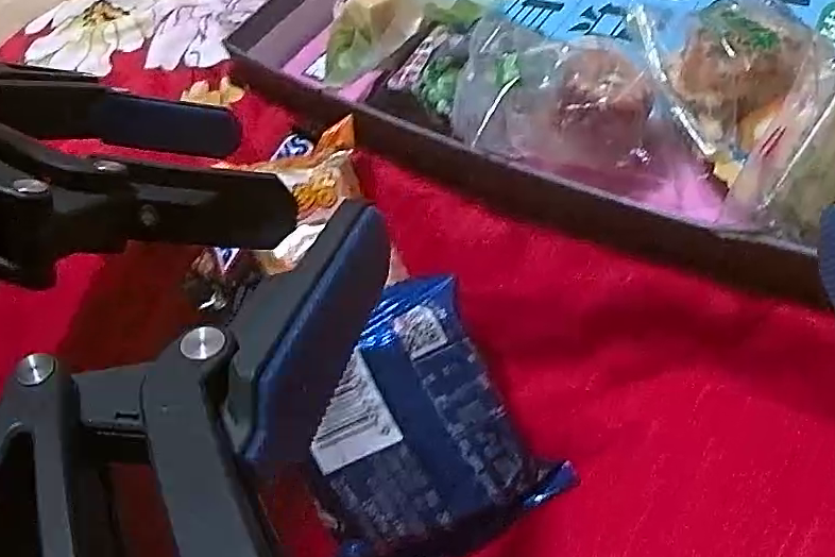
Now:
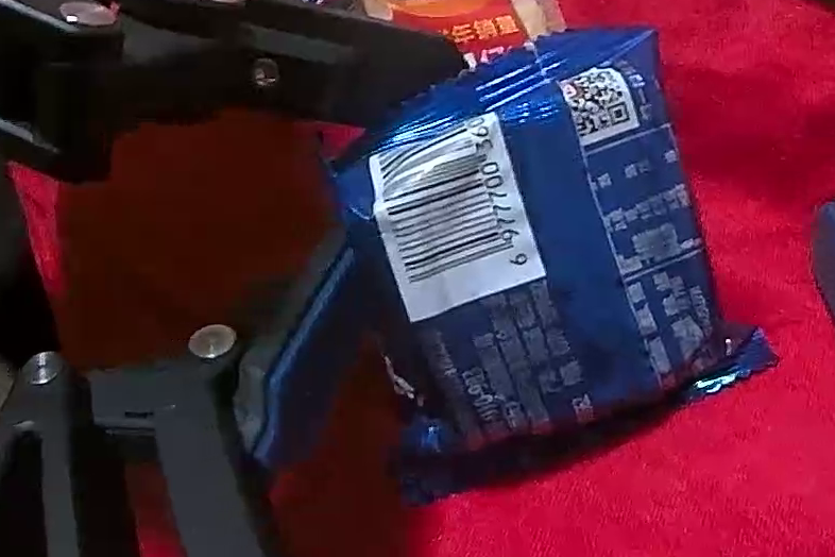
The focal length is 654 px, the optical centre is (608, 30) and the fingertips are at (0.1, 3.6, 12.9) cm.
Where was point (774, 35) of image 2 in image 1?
[549, 264]
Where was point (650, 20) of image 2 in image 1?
[458, 267]
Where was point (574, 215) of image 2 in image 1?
[415, 400]
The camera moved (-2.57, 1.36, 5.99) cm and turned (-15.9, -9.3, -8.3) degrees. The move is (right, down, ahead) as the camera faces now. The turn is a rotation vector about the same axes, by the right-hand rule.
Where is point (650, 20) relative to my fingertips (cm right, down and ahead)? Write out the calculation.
Match in image 1: (458, 267)
Lens distortion: too large to triangulate
Depth: about 13.3 cm
Right of the camera = (x - centre x) * depth / focal length = (650 - 608) * 13.3 / 654 = 0.9 cm
Down from the camera = (y - centre y) * depth / focal length = (20 - 30) * 13.3 / 654 = -0.2 cm
From the fingertips = (right, down, depth) - fingertips = (0.9, -0.2, 13.3) - (0.1, 3.6, 12.9) = (0.8, -3.8, 0.4) cm
Between the fingers? no
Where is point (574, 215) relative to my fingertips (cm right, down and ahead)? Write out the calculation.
Match in image 1: (415, 400)
Lens distortion: too large to triangulate
Depth: about 9.4 cm
Right of the camera = (x - centre x) * depth / focal length = (574 - 608) * 9.4 / 654 = -0.5 cm
Down from the camera = (y - centre y) * depth / focal length = (215 - 30) * 9.4 / 654 = 2.7 cm
From the fingertips = (right, down, depth) - fingertips = (-0.5, 2.7, 9.4) - (0.1, 3.6, 12.9) = (-0.6, -0.9, -3.5) cm
Between the fingers? no
